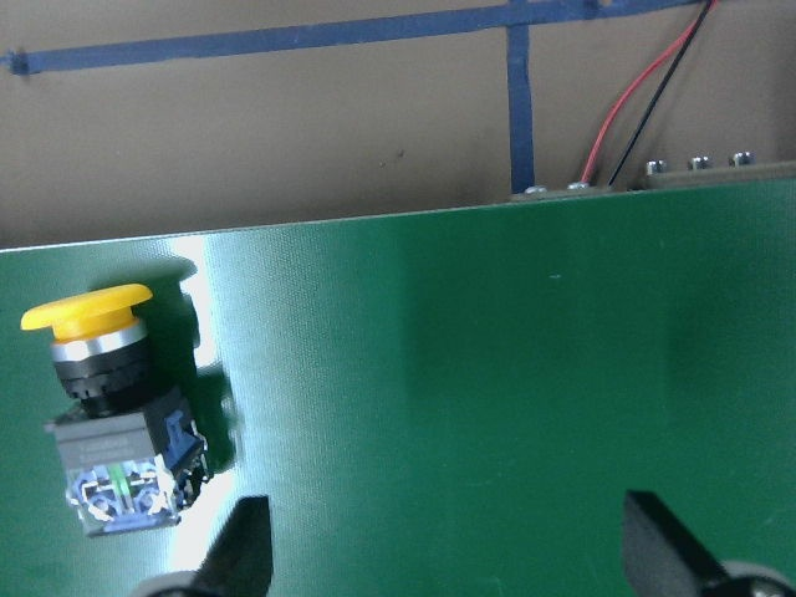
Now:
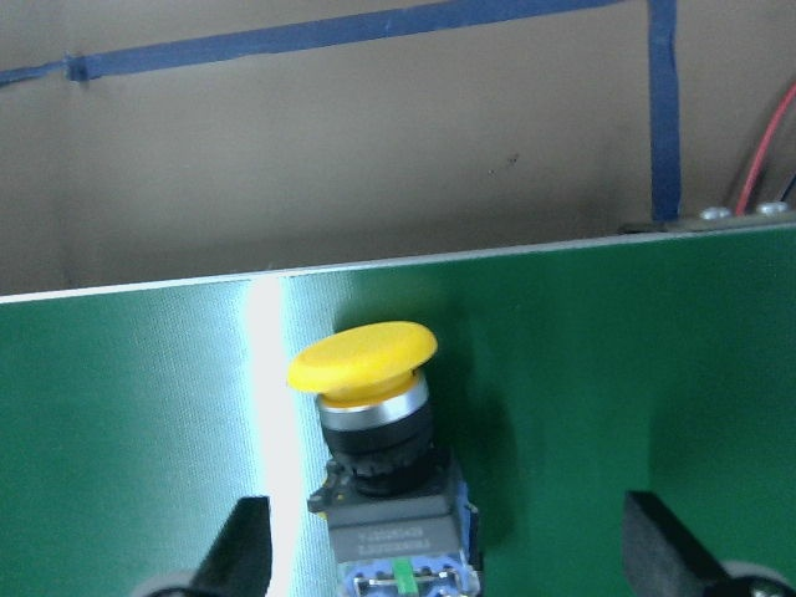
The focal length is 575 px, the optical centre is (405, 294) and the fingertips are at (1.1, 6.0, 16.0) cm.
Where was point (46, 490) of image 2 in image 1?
out of view
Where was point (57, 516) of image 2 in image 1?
out of view
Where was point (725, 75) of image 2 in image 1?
[567, 90]
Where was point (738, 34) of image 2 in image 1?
[576, 58]
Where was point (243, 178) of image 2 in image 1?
[167, 164]
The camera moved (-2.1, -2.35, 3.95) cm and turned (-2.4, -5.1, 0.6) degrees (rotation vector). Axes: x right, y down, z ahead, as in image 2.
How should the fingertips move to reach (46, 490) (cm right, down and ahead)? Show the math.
Match in image 1: out of view, so can't triangulate
Depth by eye ≈ 19.2 cm
Right of the camera = (x - centre x) × depth / focal length = (46 - 405) × 19.2 / 575 = -12.0 cm
Down from the camera = (y - centre y) × depth / focal length = (490 - 294) × 19.2 / 575 = 6.5 cm
From the fingertips = (right, down, depth) - fingertips = (-12.0, 6.5, 19.2) - (1.1, 6.0, 16.0) = (-13.1, 0.5, 3.2) cm
Between the fingers? no
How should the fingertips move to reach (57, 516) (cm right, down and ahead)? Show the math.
Match in image 1: out of view, so can't triangulate
Depth by eye ≈ 19.3 cm
Right of the camera = (x - centre x) × depth / focal length = (57 - 405) × 19.3 / 575 = -11.7 cm
Down from the camera = (y - centre y) × depth / focal length = (516 - 294) × 19.3 / 575 = 7.5 cm
From the fingertips = (right, down, depth) - fingertips = (-11.7, 7.5, 19.3) - (1.1, 6.0, 16.0) = (-12.8, 1.5, 3.3) cm
Between the fingers? no
